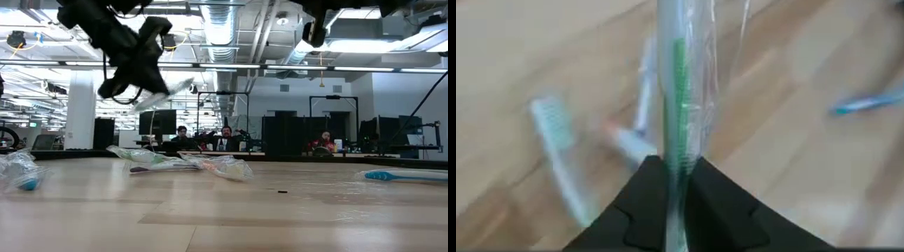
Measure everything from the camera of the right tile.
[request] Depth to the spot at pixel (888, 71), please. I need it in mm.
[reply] 488 mm.
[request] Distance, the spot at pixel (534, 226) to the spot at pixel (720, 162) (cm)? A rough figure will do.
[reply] Roughly 14 cm.
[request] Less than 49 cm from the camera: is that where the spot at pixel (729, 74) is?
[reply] yes
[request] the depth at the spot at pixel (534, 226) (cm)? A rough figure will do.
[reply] The depth is 20 cm.
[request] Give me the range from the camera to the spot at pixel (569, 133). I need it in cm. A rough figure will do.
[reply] Depth: 22 cm.
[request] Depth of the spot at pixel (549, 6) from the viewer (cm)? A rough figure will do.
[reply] 22 cm, roughly.
